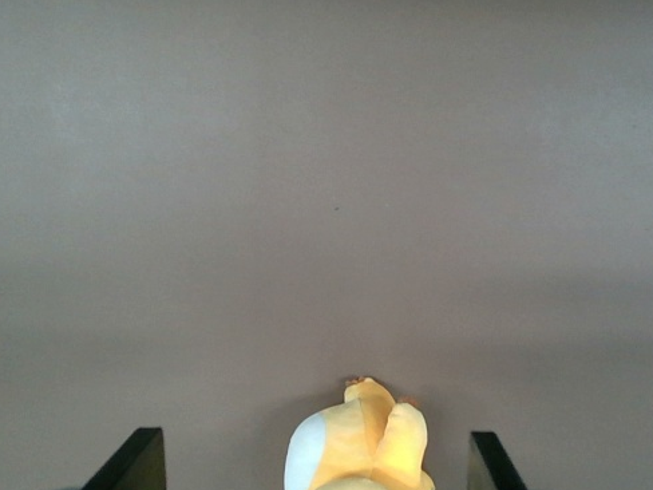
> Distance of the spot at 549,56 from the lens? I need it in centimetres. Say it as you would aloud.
Forty-nine centimetres.
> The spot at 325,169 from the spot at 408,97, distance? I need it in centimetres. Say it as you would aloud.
Eleven centimetres.
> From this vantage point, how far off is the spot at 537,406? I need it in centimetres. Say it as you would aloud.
Fifty-three centimetres.
